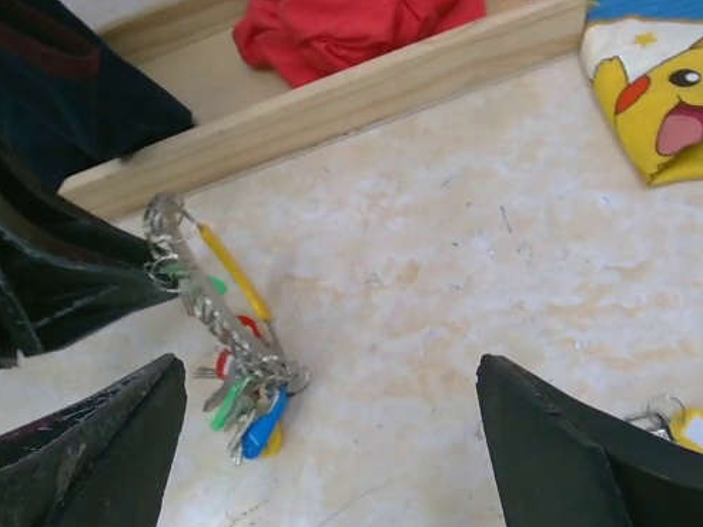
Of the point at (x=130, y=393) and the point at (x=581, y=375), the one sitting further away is the point at (x=581, y=375).
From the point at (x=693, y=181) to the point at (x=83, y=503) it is 15.5 inches.
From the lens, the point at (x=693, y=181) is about 14.3 inches away.
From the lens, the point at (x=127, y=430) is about 4.1 inches away.
